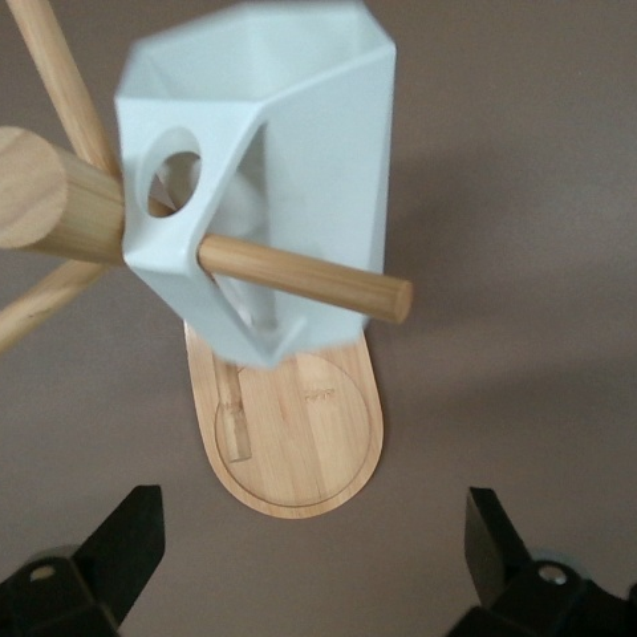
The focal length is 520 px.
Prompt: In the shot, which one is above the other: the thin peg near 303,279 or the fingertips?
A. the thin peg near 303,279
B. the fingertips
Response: A. the thin peg near 303,279

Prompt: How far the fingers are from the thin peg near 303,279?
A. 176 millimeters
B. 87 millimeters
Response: B. 87 millimeters

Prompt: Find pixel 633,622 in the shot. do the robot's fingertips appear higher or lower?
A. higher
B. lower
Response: A. higher

